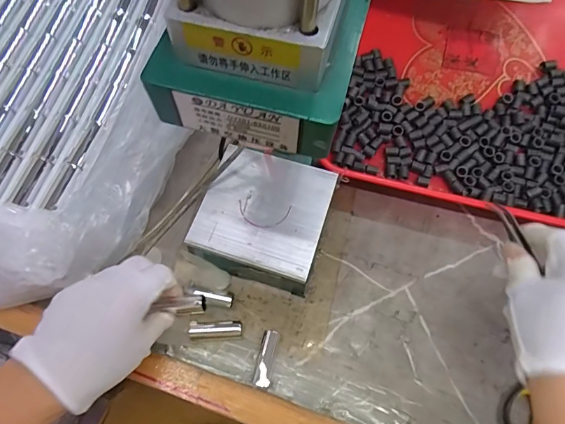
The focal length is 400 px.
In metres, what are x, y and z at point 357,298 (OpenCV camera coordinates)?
(0.075, 0.087, 0.414)

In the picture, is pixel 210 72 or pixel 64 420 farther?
pixel 64 420

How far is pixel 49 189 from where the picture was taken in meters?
0.335

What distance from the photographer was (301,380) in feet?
1.240

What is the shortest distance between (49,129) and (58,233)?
4.79 inches

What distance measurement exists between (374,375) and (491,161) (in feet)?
0.869

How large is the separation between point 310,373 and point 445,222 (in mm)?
220

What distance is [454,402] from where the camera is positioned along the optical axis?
37.5cm

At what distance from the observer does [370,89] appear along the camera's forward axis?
486 millimetres

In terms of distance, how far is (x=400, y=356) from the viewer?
39.1 centimetres

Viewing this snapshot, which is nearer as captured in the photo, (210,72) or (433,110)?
(210,72)

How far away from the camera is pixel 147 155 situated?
0.381 metres

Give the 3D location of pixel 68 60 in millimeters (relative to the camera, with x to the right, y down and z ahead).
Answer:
(-222, -157, 406)

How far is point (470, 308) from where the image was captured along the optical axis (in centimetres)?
41.4

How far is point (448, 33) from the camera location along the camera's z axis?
19.88 inches

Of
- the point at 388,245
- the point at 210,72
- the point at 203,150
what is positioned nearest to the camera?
the point at 210,72

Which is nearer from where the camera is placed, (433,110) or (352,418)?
(352,418)

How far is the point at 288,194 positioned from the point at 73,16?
0.307m

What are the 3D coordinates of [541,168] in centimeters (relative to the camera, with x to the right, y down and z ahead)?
(28.1, -4.7, 45.7)

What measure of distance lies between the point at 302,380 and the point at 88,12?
0.447 metres

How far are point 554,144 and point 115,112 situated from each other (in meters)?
0.464

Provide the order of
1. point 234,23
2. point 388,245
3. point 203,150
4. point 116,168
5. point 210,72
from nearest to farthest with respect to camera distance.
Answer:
1. point 234,23
2. point 210,72
3. point 116,168
4. point 388,245
5. point 203,150

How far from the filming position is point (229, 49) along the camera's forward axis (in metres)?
0.182
